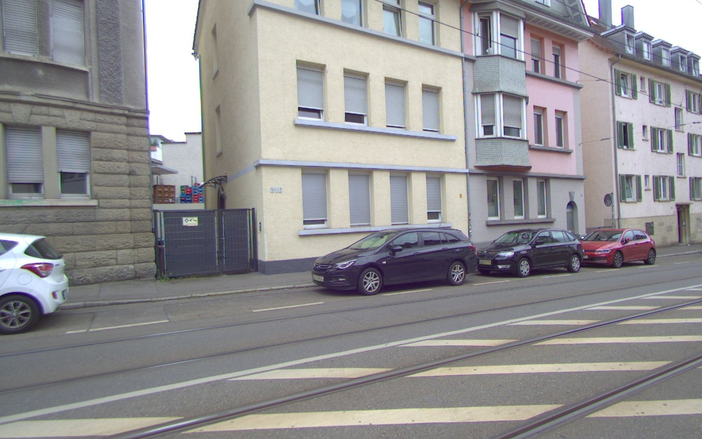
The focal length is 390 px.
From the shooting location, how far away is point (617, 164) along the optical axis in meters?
22.2

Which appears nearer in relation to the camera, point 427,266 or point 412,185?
point 427,266

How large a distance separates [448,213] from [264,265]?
25.1 feet

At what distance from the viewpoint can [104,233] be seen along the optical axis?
32.6 ft

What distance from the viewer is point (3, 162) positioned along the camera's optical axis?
29.4ft

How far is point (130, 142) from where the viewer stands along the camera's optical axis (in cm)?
1038

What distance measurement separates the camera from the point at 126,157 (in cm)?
1033

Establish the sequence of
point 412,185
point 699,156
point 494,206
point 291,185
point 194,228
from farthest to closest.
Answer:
point 699,156 → point 494,206 → point 412,185 → point 291,185 → point 194,228

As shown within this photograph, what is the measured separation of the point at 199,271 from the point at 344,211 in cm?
483

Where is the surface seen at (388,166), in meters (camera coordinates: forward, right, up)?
(14.01, 1.37, 1.82)

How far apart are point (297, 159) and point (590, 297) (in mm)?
8497

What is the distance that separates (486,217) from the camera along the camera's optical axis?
16851mm

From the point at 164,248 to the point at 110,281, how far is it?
1543 millimetres

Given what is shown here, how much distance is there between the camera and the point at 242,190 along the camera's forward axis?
44.0 feet

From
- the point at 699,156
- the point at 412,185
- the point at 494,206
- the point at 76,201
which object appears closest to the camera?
the point at 76,201

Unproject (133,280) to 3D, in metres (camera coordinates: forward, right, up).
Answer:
(10.10, -5.57, -1.49)

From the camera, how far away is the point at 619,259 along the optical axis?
1654cm

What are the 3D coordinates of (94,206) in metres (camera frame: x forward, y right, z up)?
(9.79, -6.37, 0.31)

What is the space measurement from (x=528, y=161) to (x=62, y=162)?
691 inches

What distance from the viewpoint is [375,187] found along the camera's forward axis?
13.7m

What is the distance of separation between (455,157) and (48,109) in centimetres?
1297

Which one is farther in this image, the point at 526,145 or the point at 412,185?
the point at 526,145

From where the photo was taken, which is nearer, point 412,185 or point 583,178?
point 412,185
